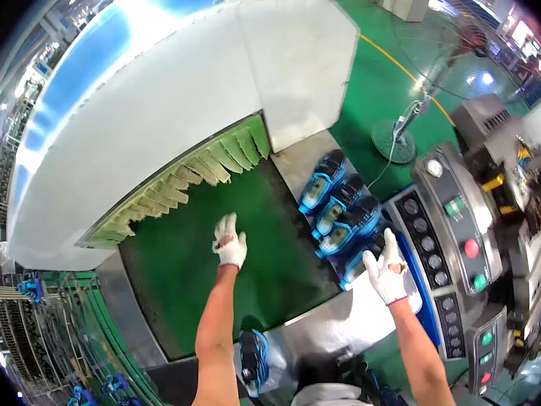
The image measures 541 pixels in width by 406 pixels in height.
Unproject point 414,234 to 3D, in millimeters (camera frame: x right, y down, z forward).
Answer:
(553, 117, 658)

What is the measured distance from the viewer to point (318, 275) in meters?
0.635

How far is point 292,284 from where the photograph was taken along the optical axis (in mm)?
635

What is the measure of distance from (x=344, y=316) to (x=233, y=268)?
26.45 inches

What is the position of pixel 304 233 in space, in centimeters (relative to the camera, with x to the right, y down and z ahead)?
(11.0, 10.0, 67.1)

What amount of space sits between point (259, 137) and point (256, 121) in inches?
3.19

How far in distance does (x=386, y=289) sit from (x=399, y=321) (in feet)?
0.276

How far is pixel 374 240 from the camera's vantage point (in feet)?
1.810

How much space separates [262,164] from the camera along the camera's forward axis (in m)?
0.735

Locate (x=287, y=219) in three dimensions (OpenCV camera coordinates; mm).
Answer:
(58, 55, 696)

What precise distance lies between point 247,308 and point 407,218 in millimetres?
688

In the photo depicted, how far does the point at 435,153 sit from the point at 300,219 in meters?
0.469

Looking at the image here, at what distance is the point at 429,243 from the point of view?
1.973 ft

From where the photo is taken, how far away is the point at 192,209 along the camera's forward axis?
30.73 inches

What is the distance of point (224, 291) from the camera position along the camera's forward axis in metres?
0.442

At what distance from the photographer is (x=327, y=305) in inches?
33.74

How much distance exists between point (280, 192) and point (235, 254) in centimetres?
27.5

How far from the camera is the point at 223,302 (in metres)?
0.420
